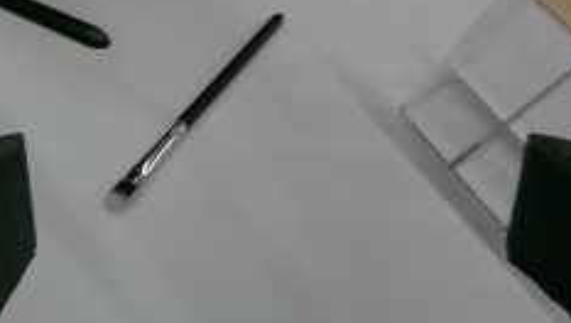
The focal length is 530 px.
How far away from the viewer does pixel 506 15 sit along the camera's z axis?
23.6 centimetres

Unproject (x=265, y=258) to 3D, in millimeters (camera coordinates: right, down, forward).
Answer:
(-10, 43, 242)

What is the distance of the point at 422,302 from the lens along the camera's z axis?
0.844ft

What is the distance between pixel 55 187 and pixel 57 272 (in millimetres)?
38

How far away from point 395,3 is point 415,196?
14.0 cm

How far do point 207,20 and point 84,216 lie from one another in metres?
0.134

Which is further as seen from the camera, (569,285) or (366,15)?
(366,15)

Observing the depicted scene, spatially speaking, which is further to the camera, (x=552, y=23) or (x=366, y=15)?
(x=366, y=15)

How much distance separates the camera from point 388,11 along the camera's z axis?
34.8cm

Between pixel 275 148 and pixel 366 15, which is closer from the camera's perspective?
pixel 275 148

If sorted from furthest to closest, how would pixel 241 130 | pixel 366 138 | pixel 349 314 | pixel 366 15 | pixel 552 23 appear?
pixel 366 15 → pixel 366 138 → pixel 241 130 → pixel 349 314 → pixel 552 23

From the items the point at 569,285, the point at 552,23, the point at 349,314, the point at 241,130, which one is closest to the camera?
the point at 569,285

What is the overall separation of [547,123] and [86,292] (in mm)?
207

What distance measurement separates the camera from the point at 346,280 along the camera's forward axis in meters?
0.250

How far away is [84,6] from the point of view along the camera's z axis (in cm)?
27.3

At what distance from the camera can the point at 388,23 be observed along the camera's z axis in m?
0.342

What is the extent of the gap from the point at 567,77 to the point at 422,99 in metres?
0.077

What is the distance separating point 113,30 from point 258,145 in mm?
99

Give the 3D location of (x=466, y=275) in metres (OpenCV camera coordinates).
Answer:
(0.086, 0.054, 0.272)

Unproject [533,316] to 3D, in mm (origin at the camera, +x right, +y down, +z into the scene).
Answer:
(116, 73, 273)

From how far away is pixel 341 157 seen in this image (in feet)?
0.922

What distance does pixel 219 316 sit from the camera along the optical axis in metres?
0.223

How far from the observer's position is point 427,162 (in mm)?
297
